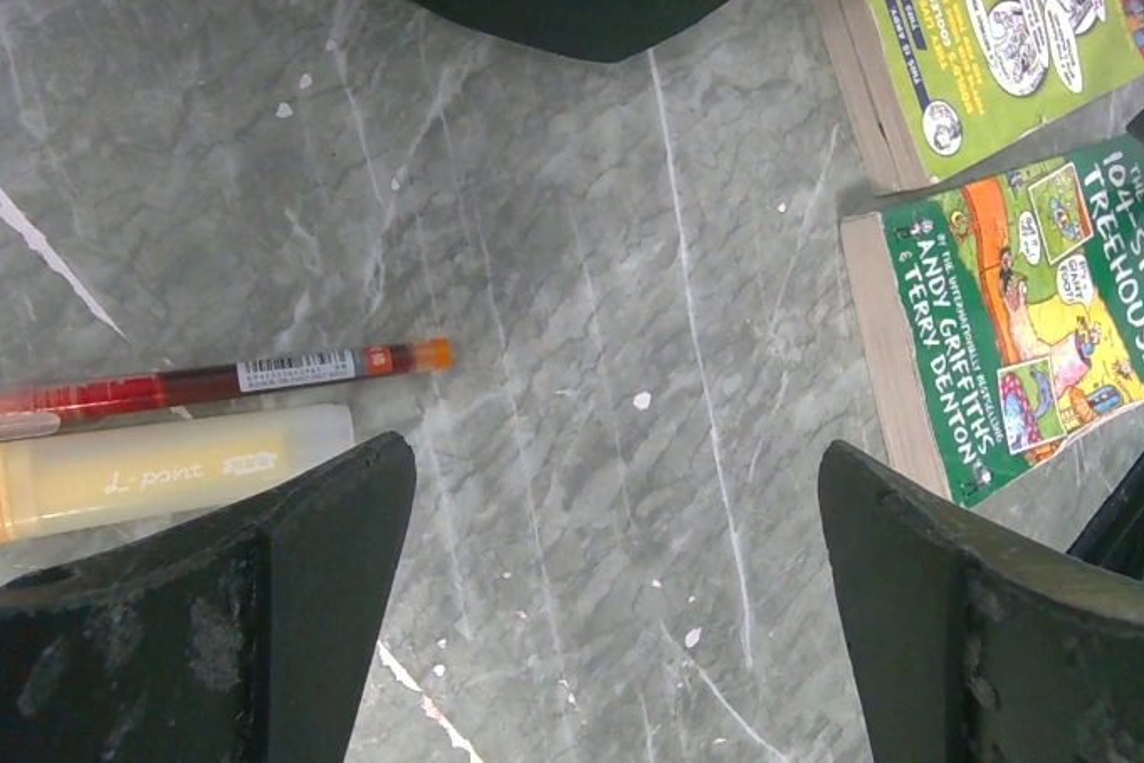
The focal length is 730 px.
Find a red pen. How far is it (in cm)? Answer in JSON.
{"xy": [219, 377], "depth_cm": 19.3}
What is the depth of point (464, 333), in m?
0.232
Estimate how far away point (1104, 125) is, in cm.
39.1
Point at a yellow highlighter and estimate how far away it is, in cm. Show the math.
Position in the image: (135, 471)
Opposite edges: (133, 428), (147, 516)
Apparent span = sqrt((147 - 133)^2 + (516 - 428)^2) = 89 px
True span: about 2.3 cm
Depth = focal length * true span / apparent span = 730 * 2.3 / 89 = 18.9 cm
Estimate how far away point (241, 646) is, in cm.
8.5
